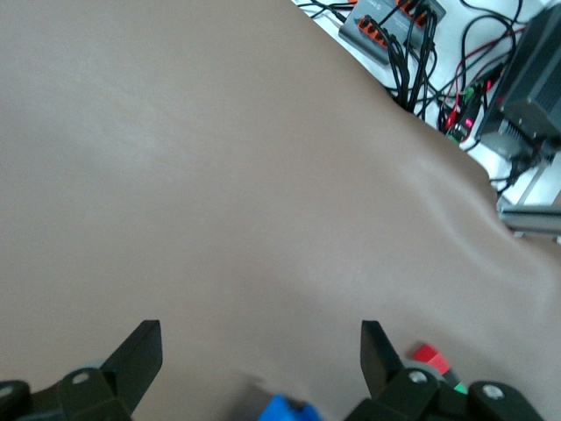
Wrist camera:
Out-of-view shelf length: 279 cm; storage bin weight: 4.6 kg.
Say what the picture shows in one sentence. A gripper's black fingers hover over a smooth, plain surface with a few colourful items near the bottom edge, while cables and electronic devices sit in the top right corner.
How far is pixel <202, 118> from me, looking through this camera? (Unit: cm) Roughly is fine. Answer in JSON. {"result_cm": 48}
distance from the red cube at <429, 355> to pixel <301, 312>? (Unit: cm) Roughly is fine. Answer in JSON. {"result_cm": 22}
In this picture, how far from the camera is the red cube at <429, 355>? (Unit: cm) Roughly is fine. Answer in JSON. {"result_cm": 54}
Say the depth of pixel <398, 233>. (Unit: cm) Roughly is fine. Answer in JSON. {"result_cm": 55}
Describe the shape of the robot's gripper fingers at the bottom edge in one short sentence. They are angular and wedge-like, with flat faces and pointed tops.
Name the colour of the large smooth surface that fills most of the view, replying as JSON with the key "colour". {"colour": "beige"}
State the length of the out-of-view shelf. 279 cm
